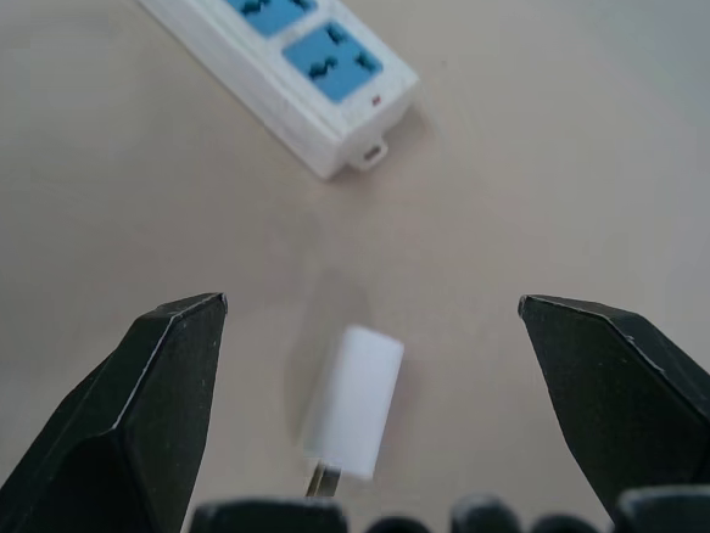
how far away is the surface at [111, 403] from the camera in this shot 6.0 cm
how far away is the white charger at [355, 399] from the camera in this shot 16.9 cm
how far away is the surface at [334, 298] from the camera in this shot 20.8 cm
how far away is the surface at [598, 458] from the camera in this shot 7.7 cm
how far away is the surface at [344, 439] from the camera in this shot 16.5 cm
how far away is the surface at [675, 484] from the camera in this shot 6.4 cm
